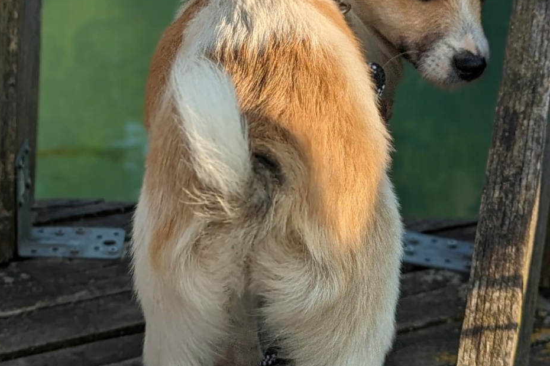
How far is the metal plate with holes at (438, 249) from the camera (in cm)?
312.9
